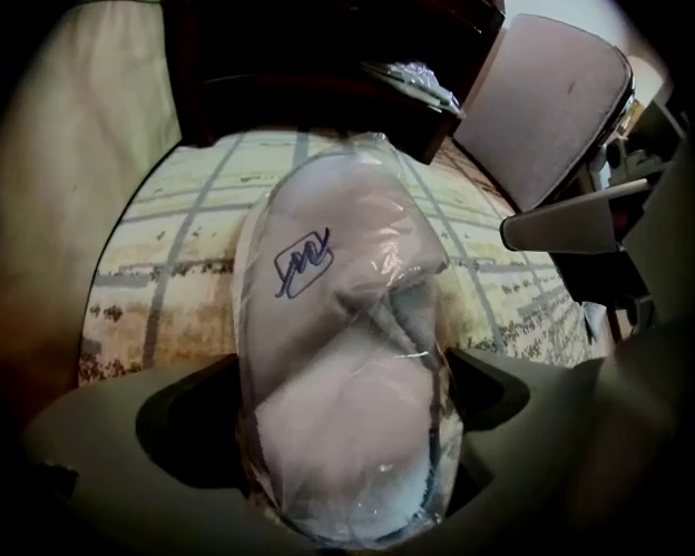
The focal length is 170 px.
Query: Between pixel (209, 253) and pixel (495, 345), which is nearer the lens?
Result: Pixel (209, 253).
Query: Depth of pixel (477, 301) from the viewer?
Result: 18.3 cm.
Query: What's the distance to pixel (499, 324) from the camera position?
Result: 17.5 cm.
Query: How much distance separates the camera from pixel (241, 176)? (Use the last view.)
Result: 18.3 cm.
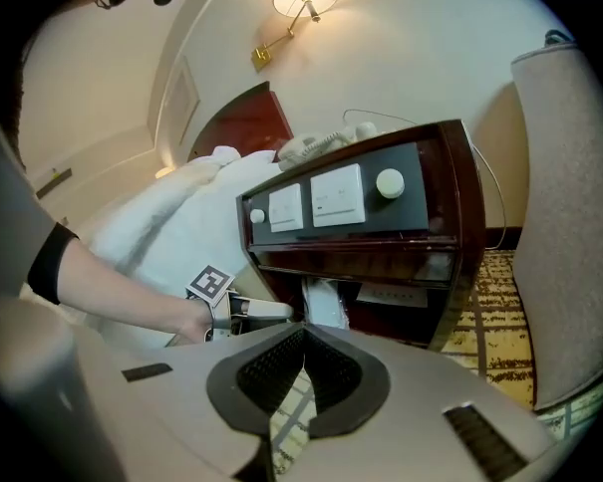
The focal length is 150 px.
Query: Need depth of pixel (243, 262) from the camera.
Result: 46.2 cm.
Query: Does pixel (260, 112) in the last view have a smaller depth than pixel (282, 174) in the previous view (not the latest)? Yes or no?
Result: No.
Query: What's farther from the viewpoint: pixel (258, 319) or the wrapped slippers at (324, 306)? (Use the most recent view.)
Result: The wrapped slippers at (324, 306).
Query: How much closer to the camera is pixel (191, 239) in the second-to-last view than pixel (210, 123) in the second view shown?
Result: 73.6 cm.
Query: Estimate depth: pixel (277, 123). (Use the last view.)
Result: 64.4 cm.
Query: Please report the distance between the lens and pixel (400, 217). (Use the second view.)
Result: 17.4 cm.
